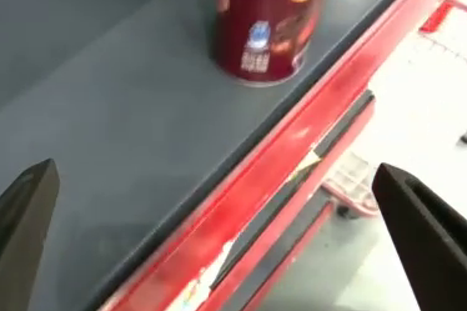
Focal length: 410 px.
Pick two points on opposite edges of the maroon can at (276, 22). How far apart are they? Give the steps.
Actual size ~ 5.9 cm
Edges: (217, 18), (315, 25)
Size in the image = sqrt((315 - 217)**2 + (25 - 18)**2) = 98 px
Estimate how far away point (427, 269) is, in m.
0.097
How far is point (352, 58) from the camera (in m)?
0.284
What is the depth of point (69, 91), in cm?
27.1
